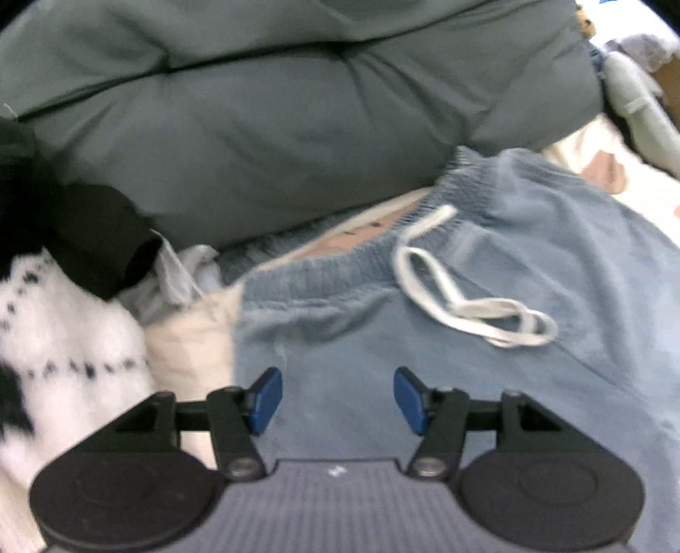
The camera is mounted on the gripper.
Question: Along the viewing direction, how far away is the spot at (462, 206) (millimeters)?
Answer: Roughly 275 mm

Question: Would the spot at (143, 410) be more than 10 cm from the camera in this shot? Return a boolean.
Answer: False

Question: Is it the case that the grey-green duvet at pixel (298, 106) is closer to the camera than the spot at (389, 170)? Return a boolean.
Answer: True

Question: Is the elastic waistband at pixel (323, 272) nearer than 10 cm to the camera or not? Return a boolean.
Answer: False

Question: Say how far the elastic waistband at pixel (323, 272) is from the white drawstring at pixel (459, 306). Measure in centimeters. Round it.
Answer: Roughly 11 cm

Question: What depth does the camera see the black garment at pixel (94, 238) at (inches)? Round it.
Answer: Roughly 8 in

